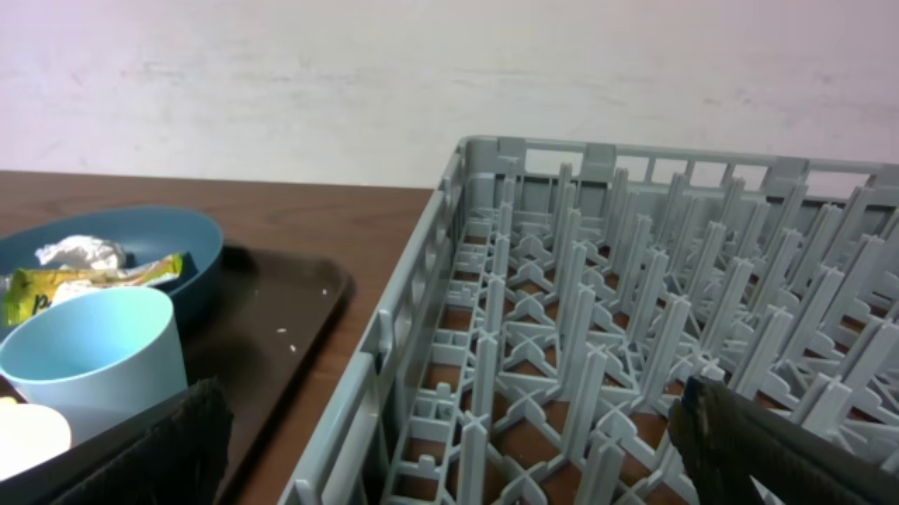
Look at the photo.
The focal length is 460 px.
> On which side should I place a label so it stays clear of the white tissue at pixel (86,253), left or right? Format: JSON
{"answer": "right"}
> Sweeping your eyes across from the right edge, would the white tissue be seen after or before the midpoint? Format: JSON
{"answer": "after"}
